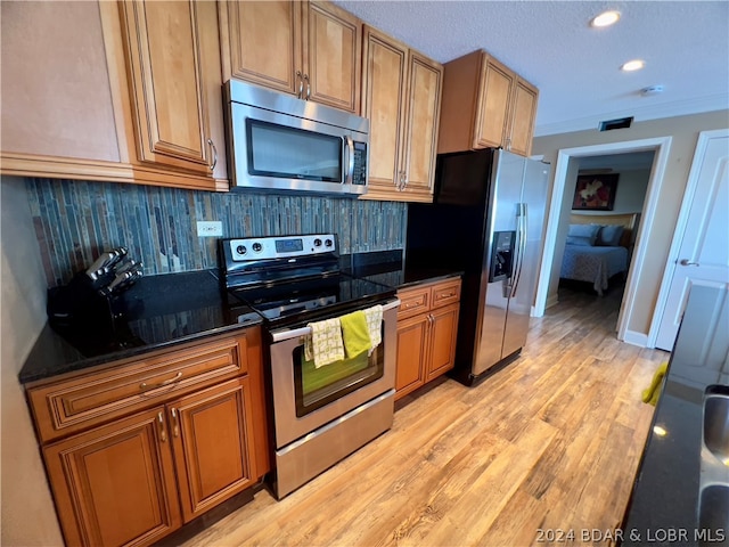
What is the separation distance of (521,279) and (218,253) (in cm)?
220

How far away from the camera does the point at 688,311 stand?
155cm

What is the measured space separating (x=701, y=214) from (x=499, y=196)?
89.3 inches

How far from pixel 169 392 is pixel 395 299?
3.52ft

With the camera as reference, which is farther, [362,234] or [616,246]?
[616,246]

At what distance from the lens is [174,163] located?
112 centimetres

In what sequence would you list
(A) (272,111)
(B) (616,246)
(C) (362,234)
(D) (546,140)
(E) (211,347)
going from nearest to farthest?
(E) (211,347) < (A) (272,111) < (C) (362,234) < (D) (546,140) < (B) (616,246)

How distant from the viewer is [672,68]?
204 cm

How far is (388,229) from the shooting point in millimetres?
2432

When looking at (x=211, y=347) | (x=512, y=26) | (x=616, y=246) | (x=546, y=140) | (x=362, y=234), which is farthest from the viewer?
(x=616, y=246)

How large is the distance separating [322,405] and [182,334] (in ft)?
2.43

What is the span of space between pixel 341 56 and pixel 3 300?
1.67 m

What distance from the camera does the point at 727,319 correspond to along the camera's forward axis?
56.9 inches

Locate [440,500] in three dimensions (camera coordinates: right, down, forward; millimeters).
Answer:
(364, 1092, 1423)

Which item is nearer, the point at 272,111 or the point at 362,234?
the point at 272,111

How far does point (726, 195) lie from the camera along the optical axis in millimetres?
2564

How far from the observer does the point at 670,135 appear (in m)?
2.76

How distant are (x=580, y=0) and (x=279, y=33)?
1418 millimetres

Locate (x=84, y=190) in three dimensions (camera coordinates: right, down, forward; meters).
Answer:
(-1.20, -0.35, 1.27)

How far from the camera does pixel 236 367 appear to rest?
117 centimetres

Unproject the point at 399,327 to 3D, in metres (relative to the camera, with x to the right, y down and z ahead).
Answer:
(0.22, 0.34, 1.84)

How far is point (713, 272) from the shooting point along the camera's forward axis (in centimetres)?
266

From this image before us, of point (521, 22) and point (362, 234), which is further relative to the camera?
point (362, 234)
